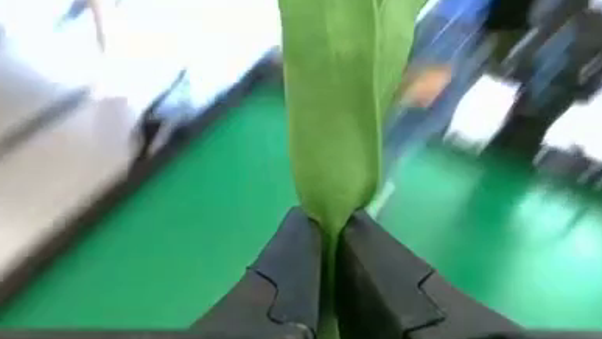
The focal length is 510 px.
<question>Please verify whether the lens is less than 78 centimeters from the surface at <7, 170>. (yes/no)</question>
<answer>No.</answer>
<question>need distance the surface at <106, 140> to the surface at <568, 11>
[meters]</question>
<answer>1.75 meters.</answer>
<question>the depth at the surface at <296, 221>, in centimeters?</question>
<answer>9 centimeters.</answer>
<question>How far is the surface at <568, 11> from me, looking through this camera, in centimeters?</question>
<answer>57 centimeters.</answer>
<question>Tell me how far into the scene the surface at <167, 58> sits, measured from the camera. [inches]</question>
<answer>99 inches.</answer>
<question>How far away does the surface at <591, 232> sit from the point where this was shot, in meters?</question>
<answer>0.54 meters.</answer>
